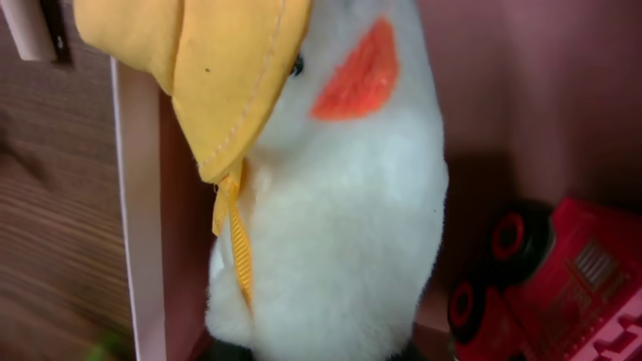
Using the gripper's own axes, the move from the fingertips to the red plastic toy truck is 8.1 cm to the right, 1.7 cm down and 1.5 cm forward.
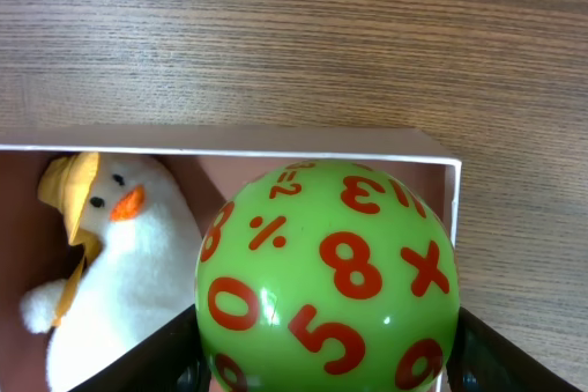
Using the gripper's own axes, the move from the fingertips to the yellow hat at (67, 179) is 12.4 cm to the left, 0.2 cm up and 8.4 cm forward.
